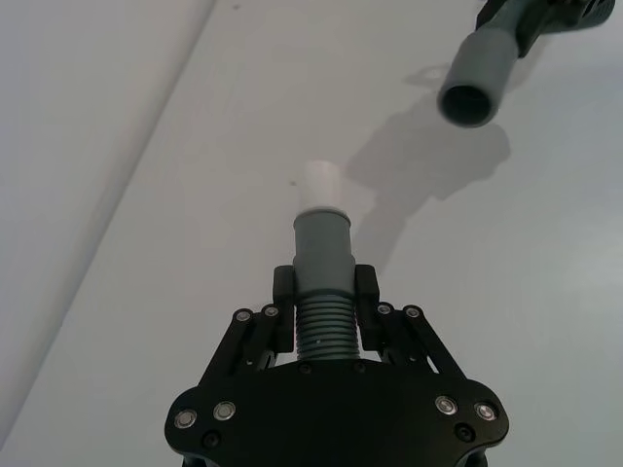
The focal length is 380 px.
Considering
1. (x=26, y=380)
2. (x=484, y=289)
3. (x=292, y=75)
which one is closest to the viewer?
(x=484, y=289)

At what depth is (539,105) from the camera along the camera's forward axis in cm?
29.1

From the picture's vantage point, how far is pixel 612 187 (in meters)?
0.252

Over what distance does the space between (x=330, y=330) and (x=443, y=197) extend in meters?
0.176

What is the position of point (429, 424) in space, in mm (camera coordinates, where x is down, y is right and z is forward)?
(43, 27, 86)

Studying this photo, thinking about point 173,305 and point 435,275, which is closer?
point 435,275

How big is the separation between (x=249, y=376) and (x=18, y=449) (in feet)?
0.873

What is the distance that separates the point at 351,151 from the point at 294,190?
5.8 centimetres

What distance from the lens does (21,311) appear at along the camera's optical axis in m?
0.317

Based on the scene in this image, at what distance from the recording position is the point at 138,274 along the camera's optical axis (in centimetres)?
31.8

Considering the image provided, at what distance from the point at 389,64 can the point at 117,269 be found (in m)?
0.304

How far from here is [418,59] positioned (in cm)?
34.5

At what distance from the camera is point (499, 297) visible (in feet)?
0.780

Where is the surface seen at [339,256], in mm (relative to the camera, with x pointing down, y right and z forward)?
(9, 11, 151)

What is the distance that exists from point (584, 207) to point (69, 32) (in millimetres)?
412

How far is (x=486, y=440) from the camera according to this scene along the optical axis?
84 millimetres

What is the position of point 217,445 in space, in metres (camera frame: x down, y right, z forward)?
(0.046, -0.020, 0.083)

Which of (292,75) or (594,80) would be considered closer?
(594,80)

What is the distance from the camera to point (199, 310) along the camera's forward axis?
0.287 meters

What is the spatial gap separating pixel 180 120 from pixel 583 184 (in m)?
0.350

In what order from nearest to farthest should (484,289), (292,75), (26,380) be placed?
1. (484,289)
2. (26,380)
3. (292,75)

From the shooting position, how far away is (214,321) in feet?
0.916
